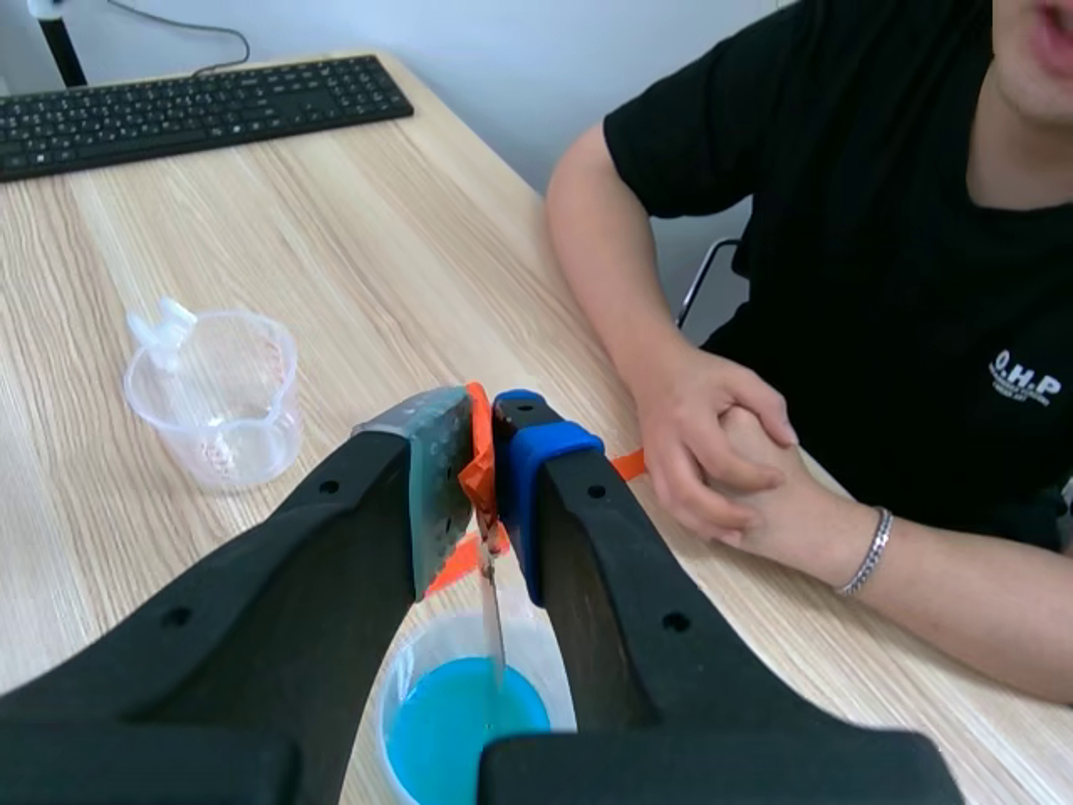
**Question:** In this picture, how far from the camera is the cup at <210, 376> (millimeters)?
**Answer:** ~431 millimeters.

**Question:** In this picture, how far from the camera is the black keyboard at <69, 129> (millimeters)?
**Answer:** ~610 millimeters.

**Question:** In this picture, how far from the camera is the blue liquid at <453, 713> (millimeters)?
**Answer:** ~347 millimeters.

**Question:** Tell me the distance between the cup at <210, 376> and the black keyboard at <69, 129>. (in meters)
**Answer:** ~0.375 meters.

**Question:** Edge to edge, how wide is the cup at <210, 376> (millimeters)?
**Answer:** ~92 millimeters.

